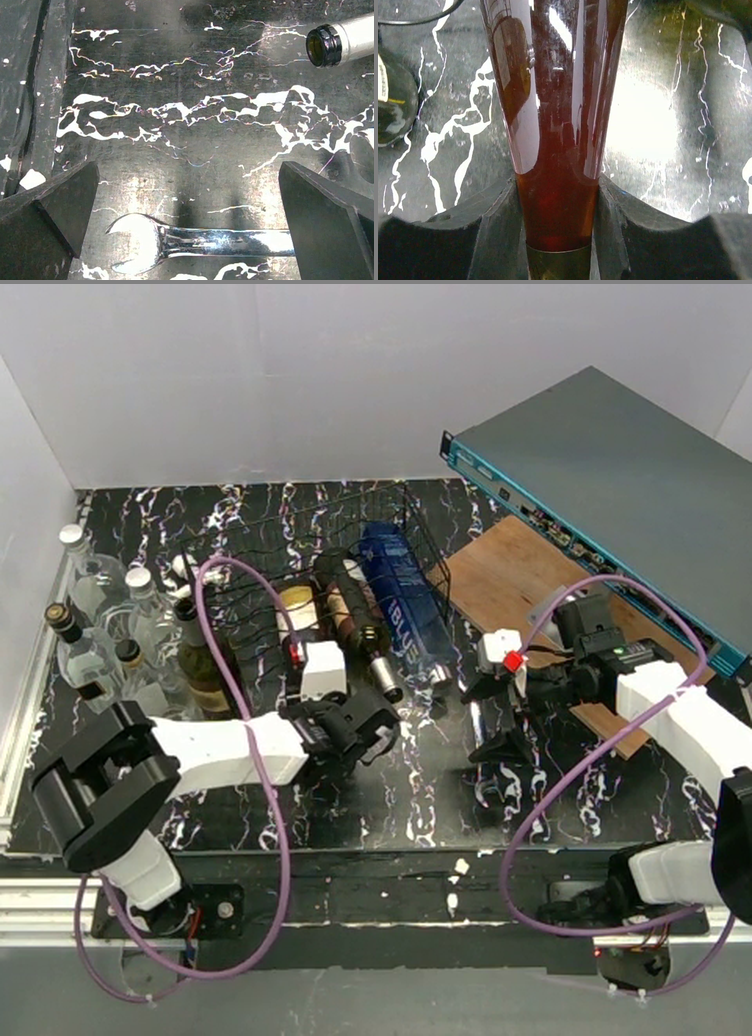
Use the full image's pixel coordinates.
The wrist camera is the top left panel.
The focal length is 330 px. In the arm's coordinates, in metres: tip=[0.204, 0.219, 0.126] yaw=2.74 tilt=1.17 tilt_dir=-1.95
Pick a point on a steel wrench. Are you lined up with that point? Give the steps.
Steel wrench: at (196, 244)
Where the gripper would land, going straight down: (196, 192)
Error right in the picture ≈ -0.001 m
Error up in the picture ≈ -0.038 m
Picture right, in the arm's axes = (cos(yaw), sin(yaw)) = (cos(2.74), sin(2.74)) = (-0.920, 0.391)
Picture up, in the arm's axes = (-sin(yaw), cos(yaw)) = (-0.391, -0.920)
Move = error right · picture right + error up · picture up = -0.001 · (-0.920, 0.391) + (-0.038) · (-0.391, -0.920) = (0.016, 0.035) m
New position = tip + move = (0.204, 0.219) + (0.016, 0.035) = (0.220, 0.254) m
Length of the move = √(0.016² + 0.035²) = 0.038 m
Lined up (within 0.02 m)? 0.038 ≥ 0.02, so no
